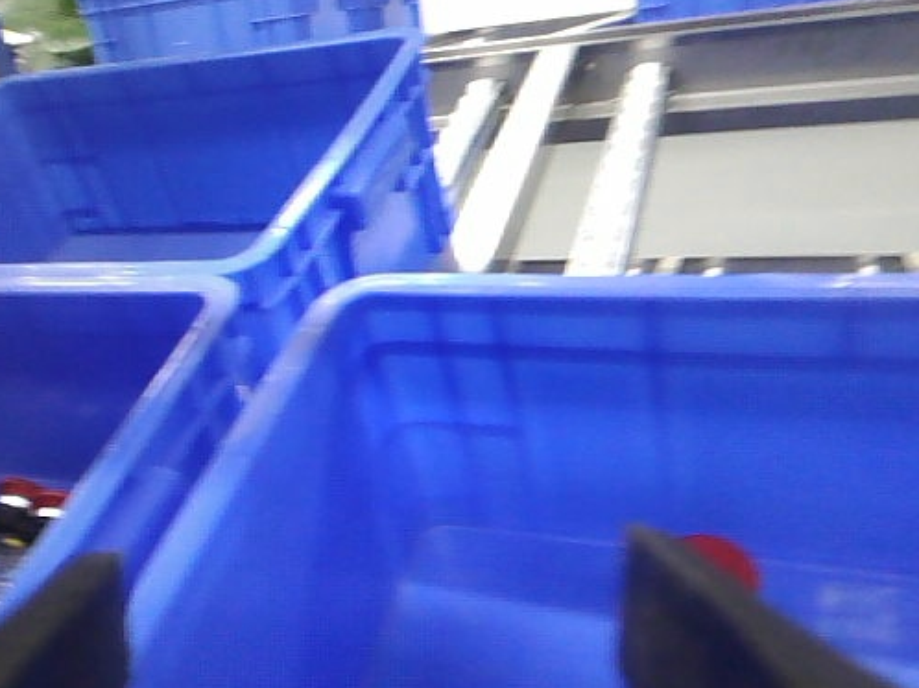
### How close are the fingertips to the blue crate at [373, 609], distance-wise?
The blue crate at [373, 609] is 33cm away.

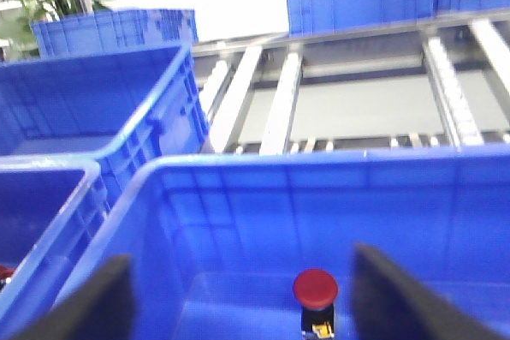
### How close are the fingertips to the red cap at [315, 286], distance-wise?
The red cap at [315, 286] is 26cm away.

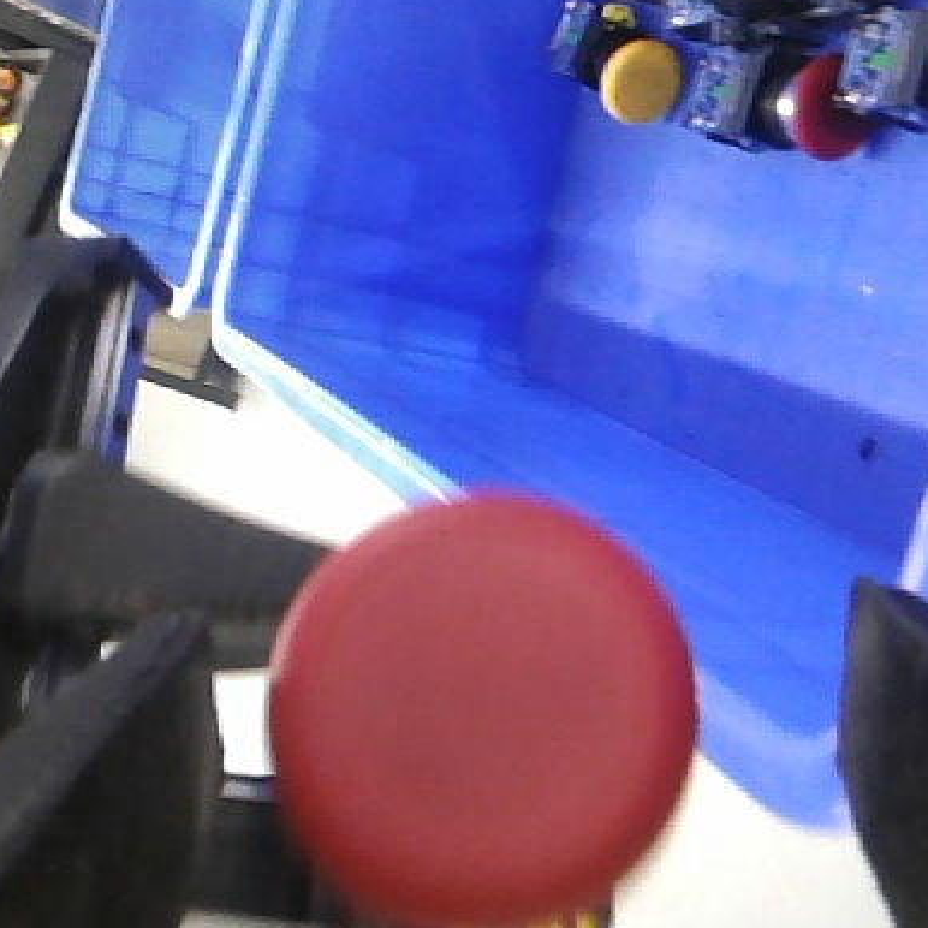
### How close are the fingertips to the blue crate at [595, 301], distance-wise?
The blue crate at [595, 301] is 44cm away.

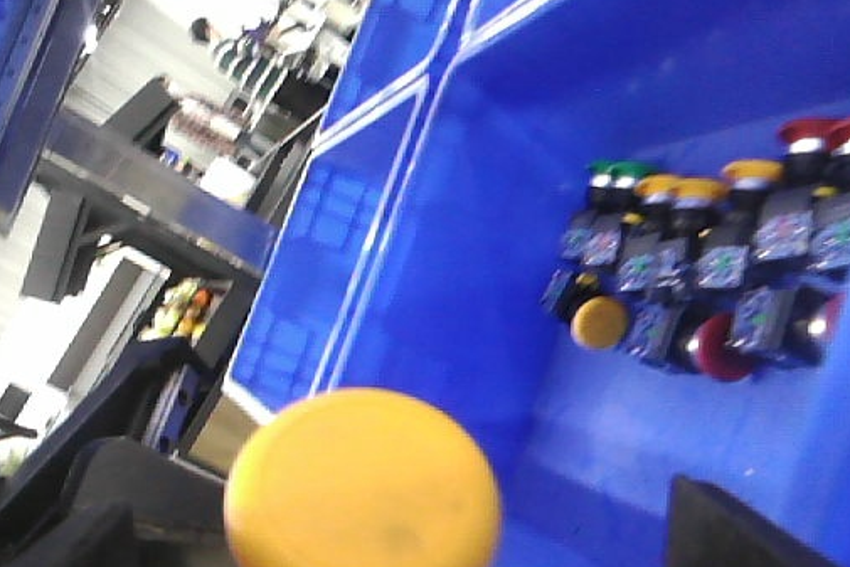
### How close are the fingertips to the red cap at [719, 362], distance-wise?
The red cap at [719, 362] is 37cm away.

